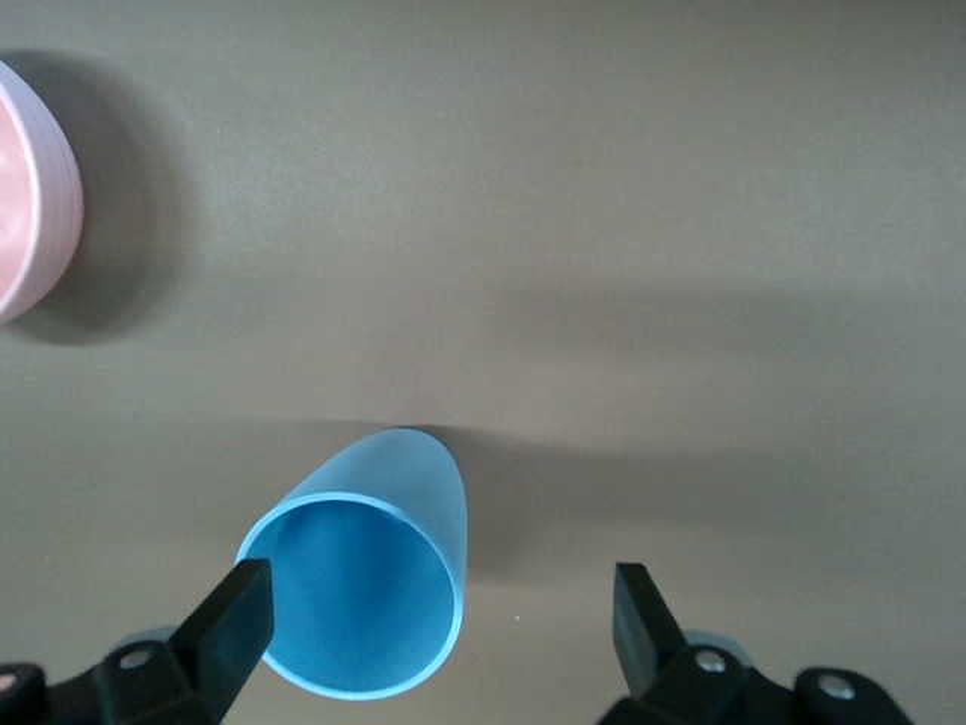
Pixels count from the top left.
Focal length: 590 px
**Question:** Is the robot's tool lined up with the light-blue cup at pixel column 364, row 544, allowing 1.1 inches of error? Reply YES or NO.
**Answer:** NO.

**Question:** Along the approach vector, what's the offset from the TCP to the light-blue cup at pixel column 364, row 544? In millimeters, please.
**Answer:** In the gripper's forward direction, the gap from the tips to the light-blue cup at pixel column 364, row 544 measures 105 millimeters.

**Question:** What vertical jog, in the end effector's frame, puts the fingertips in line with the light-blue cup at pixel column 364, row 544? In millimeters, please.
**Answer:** The up/down offset of the light-blue cup at pixel column 364, row 544 from the tool axis, in the gripper frame, is 36 millimeters down.

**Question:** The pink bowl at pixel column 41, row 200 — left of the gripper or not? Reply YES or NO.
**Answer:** YES.

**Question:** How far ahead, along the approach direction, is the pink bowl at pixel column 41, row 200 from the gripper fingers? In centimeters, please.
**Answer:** Moving straight along its axis, the tool tip reaches the level of the pink bowl at pixel column 41, row 200 after 7.1 centimeters.

